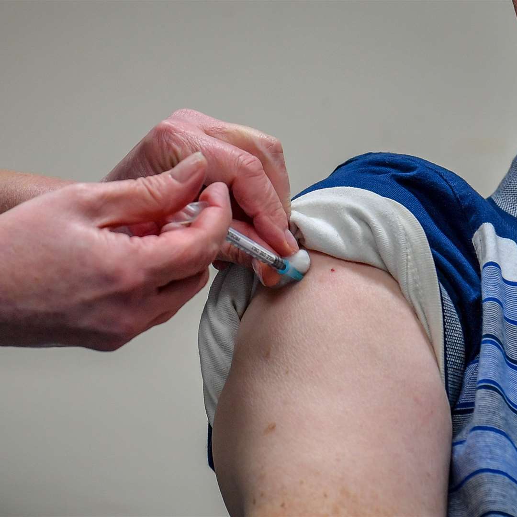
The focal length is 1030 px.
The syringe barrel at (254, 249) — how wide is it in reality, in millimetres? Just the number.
7
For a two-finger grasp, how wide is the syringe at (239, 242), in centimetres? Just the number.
0.7
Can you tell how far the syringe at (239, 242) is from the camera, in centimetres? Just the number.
51.4
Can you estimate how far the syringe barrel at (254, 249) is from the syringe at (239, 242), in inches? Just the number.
0.3
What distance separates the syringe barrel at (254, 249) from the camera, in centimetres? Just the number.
51.2
